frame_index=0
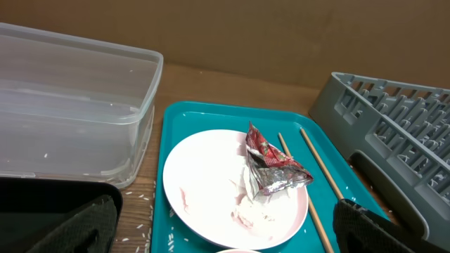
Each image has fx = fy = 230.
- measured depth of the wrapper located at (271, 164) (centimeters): 26
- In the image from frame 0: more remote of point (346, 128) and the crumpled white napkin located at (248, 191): point (346, 128)
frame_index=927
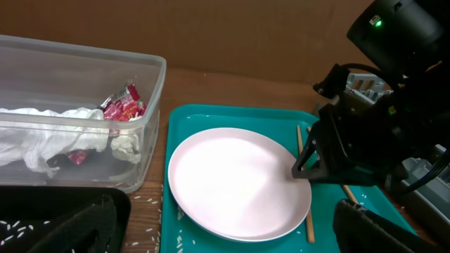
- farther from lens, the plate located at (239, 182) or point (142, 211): plate located at (239, 182)
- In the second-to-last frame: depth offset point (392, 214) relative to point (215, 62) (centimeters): -26
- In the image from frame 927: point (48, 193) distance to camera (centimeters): 22
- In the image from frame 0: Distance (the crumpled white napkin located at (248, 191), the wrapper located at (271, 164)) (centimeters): 4
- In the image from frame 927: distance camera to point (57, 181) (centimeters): 26
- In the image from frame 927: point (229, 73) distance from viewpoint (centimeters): 62
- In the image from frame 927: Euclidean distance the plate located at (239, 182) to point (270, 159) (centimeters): 7
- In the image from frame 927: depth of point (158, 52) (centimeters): 57
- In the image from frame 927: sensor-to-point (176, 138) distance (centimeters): 36
